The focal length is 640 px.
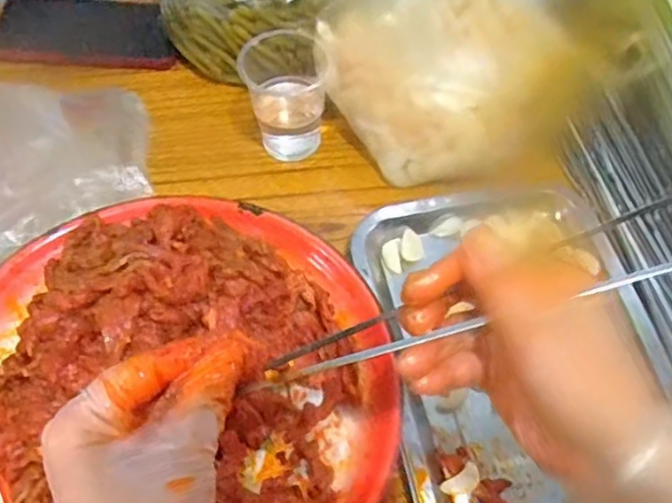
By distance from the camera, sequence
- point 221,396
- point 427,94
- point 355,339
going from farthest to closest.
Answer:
point 427,94
point 355,339
point 221,396

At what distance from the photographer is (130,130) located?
1.782 feet

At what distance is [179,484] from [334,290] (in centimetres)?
23.3

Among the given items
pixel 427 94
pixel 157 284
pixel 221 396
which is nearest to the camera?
pixel 221 396

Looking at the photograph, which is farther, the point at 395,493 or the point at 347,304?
the point at 347,304

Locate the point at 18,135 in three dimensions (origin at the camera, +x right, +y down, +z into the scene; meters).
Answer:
(-0.254, -0.091, 0.530)

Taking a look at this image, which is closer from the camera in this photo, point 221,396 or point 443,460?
point 221,396

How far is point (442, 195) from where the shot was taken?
0.518 m

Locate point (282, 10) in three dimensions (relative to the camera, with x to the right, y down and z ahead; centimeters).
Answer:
(-4.3, -19.5, 54.4)

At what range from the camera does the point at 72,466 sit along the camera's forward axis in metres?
0.239

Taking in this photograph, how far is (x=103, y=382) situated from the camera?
0.839 ft

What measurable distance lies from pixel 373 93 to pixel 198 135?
6.32 inches

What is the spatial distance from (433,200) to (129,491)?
0.349 m

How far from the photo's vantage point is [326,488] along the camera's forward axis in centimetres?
38.4

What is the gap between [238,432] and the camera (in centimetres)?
39.2

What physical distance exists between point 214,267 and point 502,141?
0.813 feet

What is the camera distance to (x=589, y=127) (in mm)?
555

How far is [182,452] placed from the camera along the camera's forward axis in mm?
243

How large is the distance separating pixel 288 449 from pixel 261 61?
323mm

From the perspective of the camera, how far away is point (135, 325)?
1.234 feet

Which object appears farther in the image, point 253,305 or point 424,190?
point 424,190

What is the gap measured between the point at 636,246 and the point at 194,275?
1.093 ft

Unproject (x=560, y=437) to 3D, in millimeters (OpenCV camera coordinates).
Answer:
(96, 79, 266)
